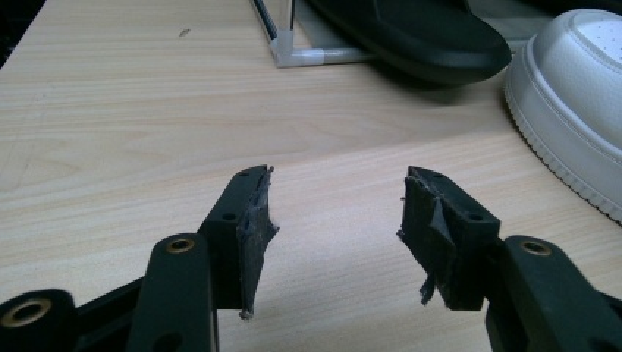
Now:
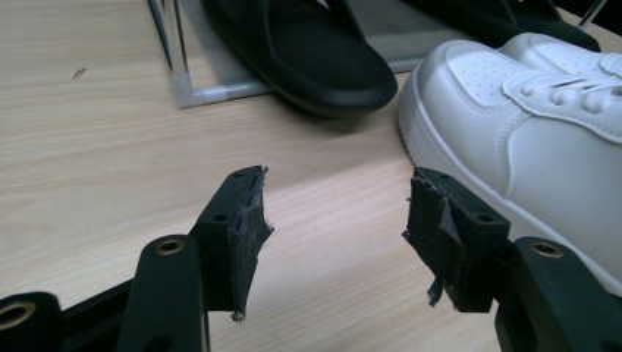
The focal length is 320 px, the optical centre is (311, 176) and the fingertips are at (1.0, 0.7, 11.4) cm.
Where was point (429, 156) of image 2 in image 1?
[547, 127]
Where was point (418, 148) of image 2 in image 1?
[532, 120]
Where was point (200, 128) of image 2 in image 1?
[298, 86]
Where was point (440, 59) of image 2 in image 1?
[567, 25]
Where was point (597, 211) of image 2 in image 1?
out of view
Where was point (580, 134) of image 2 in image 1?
out of view
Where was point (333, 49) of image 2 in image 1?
[439, 17]
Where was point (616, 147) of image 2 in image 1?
out of view
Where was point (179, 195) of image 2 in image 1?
[282, 142]
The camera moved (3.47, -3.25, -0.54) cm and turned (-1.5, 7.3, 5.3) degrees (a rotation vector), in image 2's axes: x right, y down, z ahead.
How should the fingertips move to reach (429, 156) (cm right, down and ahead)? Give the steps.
In image 1: (547, 127)
Lens distortion: small
Corrected for the turn = (547, 127) rotated by (1.5, -7.3, -5.3) degrees = (485, 104)
Shift in x = 485 - 429 = 56 px
Pixels from centre = 485 - 311 = 174 px
Depth = (focal length × move right - pixels from centre × move ahead) / shift = (320 × 3.47 - 174 × (-0.54)) / 56 = (1110.4 - (-93.96)) / 56 = 1204.36 / 56 = 21.5 cm
Right of the camera = (x - centre x) × depth / focal length = (429 - 311) × 21.5 / 320 = 7.9 cm
Down from the camera = (y - centre y) × depth / focal length = (156 - 176) × 21.5 / 320 = -1.3 cm
From the fingertips = (right, down, depth) - fingertips = (7.9, -1.3, 21.5) - (1.0, 0.7, 11.4) = (6.9, -2.0, 10.1) cm
Would closing now pinch that exact spot? no
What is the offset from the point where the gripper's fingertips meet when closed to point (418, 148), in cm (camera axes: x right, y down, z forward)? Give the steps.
In image 1: (532, 120)
Lens distortion: small
Corrected for the turn = (532, 120) rotated by (1.5, -7.3, -5.3) degrees = (472, 99)
Shift in x = 472 - 418 = 54 px
Pixels from centre = 472 - 311 = 161 px
Depth = (focal length × move right - pixels from centre × move ahead) / shift = (320 × 3.47 - 161 × (-0.54)) / 54 = (1110.4 - (-86.94)) / 54 = 1197.34 / 54 = 22.2 cm
Right of the camera = (x - centre x) × depth / focal length = (418 - 311) × 22.2 / 320 = 7.4 cm
Down from the camera = (y - centre y) × depth / focal length = (148 - 176) × 22.2 / 320 = -1.9 cm
From the fingertips = (right, down, depth) - fingertips = (7.4, -1.9, 22.2) - (1.0, 0.7, 11.4) = (6.4, -2.6, 10.8) cm
Would closing now pinch that exact spot? no
